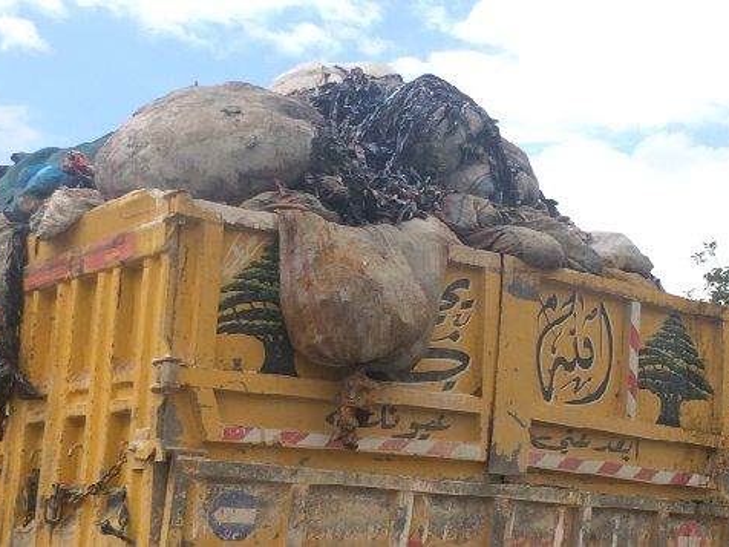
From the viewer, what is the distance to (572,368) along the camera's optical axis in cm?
475

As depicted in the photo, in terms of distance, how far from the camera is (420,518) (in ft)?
13.7

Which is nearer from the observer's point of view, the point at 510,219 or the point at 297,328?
the point at 297,328

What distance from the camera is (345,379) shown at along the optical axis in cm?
398

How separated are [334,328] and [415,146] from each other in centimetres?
182

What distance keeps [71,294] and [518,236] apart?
1.65 m

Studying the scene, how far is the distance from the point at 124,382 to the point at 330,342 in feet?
2.24

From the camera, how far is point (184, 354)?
12.4ft

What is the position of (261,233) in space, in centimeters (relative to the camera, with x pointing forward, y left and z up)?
(398, 33, 13)

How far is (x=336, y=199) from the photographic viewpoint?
451 centimetres

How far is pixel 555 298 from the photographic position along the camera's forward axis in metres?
4.70

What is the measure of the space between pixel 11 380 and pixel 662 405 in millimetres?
2594

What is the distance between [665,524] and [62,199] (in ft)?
8.76

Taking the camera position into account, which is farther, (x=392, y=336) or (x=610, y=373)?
(x=610, y=373)

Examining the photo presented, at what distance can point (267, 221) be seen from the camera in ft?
13.1

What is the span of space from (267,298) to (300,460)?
53 centimetres

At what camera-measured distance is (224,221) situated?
12.7 ft

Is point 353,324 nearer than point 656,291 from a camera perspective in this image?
Yes

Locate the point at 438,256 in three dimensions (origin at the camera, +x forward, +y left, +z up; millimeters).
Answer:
(4263, -257, 58)

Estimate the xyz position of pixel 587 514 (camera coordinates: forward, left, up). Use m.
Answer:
(4.61, -0.83, -0.90)

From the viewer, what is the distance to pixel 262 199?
4.26 meters
